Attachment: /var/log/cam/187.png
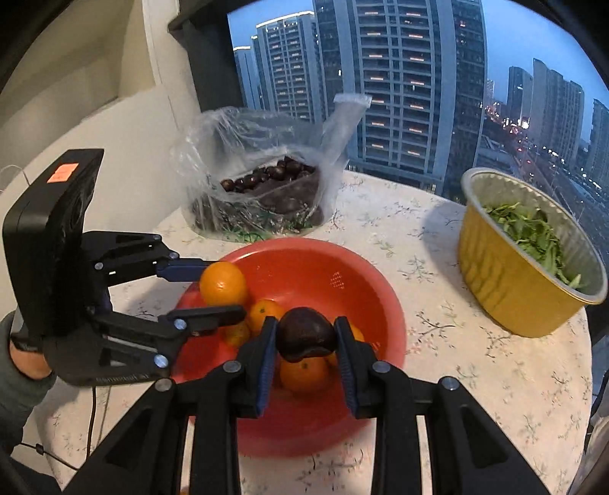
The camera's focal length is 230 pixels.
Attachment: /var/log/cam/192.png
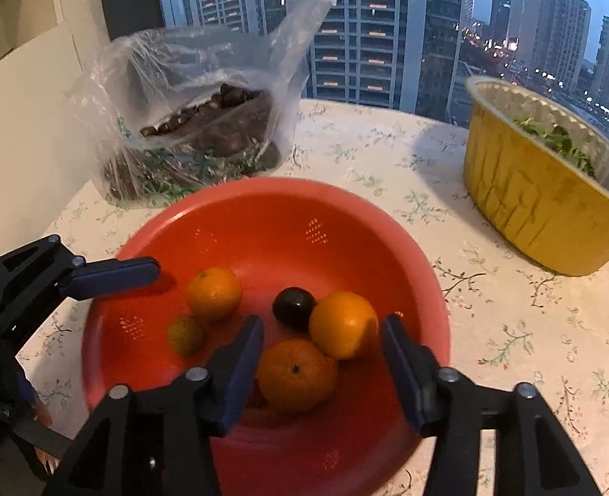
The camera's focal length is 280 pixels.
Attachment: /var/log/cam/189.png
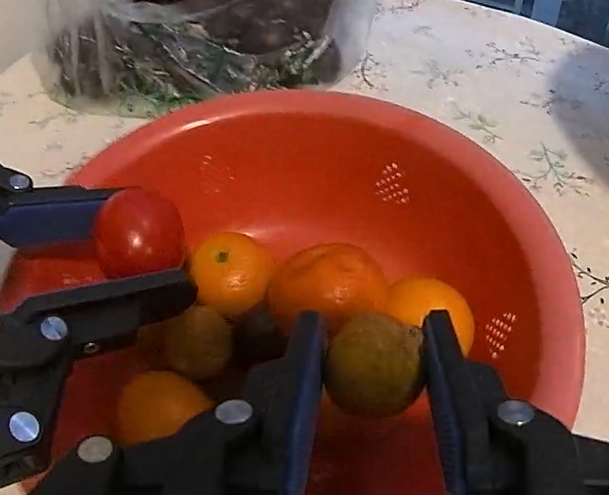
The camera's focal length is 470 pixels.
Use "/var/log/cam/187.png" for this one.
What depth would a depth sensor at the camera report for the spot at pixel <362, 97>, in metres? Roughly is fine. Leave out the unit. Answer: 0.23
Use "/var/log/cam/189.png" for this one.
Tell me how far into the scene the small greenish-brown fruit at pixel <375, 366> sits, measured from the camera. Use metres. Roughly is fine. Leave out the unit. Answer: 0.11
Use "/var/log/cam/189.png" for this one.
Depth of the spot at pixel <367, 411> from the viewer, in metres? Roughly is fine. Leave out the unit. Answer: 0.11
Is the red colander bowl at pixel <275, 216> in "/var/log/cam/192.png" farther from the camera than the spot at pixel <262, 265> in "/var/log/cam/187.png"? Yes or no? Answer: No.
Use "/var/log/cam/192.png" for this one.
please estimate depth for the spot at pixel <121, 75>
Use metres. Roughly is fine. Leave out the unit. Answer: 0.22
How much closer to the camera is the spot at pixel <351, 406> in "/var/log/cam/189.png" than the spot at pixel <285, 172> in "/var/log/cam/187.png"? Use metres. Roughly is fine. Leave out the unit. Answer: 0.27
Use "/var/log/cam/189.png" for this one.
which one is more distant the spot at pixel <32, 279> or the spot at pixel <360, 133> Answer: spot at pixel <360, 133>
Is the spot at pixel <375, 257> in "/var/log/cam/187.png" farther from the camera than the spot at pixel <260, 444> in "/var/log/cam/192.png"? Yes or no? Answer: Yes.
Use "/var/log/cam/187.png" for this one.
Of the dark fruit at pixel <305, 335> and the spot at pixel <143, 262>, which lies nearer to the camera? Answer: dark fruit at pixel <305, 335>
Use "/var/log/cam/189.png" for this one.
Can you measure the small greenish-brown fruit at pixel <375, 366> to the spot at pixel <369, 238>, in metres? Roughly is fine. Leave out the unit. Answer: 0.11
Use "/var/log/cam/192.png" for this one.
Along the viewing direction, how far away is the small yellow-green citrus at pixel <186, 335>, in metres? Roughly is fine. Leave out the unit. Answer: 0.16
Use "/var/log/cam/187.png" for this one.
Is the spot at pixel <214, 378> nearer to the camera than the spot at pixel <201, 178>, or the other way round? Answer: spot at pixel <214, 378>
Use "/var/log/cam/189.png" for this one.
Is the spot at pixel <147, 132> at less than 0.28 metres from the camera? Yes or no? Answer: Yes.
